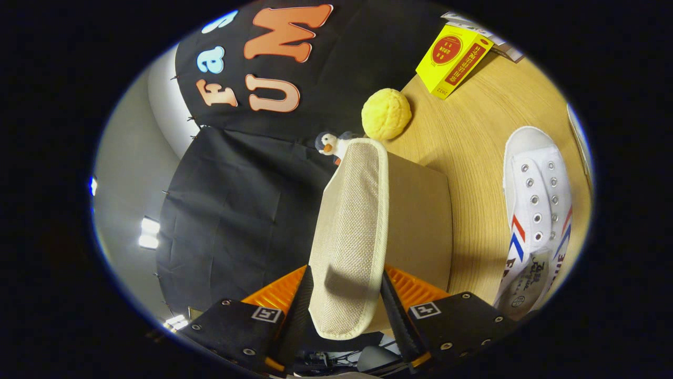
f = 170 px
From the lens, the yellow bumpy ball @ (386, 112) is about 14.4 in away.
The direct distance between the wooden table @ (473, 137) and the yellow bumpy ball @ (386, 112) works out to 9.1 in.
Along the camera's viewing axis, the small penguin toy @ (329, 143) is 24.3 in out.
